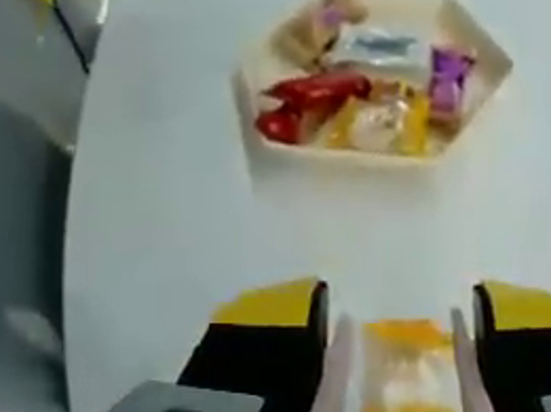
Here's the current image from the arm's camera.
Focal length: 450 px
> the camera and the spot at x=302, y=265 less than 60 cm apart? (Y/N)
Y
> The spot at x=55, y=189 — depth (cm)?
The camera is 37.0 cm from the spot at x=55, y=189.
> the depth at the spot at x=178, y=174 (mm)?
About 341 mm.
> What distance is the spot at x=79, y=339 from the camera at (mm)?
Depth: 283 mm.
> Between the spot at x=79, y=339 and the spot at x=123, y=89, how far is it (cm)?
Around 23.6 cm.
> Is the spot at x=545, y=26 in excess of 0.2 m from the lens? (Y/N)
Y
